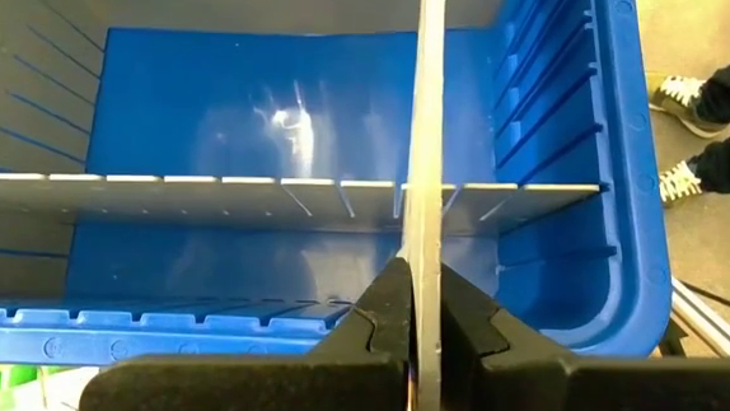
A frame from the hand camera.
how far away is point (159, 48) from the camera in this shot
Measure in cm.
Roughly 35.4 cm.

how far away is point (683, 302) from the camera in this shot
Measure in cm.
Roughly 31.1 cm.

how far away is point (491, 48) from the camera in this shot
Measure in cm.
Roughly 33.6 cm.

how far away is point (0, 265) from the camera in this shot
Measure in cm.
Roughly 26.8 cm.

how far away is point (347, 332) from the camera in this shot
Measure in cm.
Roughly 6.5 cm.

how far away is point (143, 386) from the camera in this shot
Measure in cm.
Roughly 3.5 cm.

